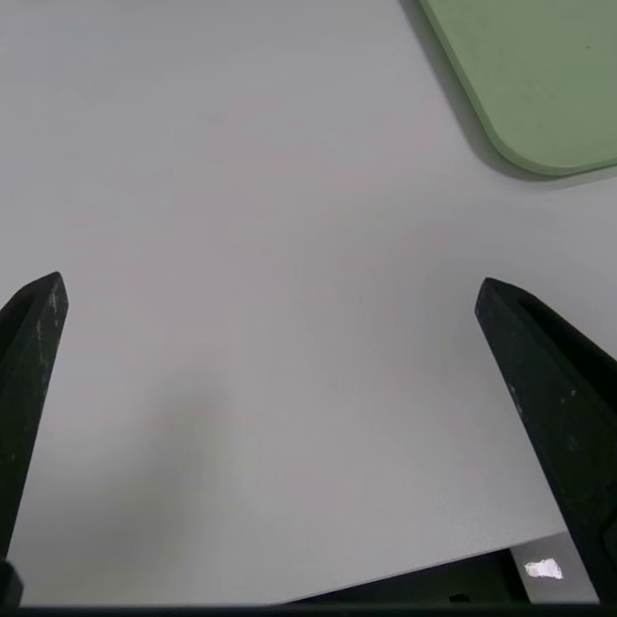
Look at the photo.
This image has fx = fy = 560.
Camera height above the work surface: 266 mm
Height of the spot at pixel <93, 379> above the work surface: 0 mm
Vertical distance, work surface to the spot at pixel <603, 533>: 174 mm
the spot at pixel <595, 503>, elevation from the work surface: 173 mm
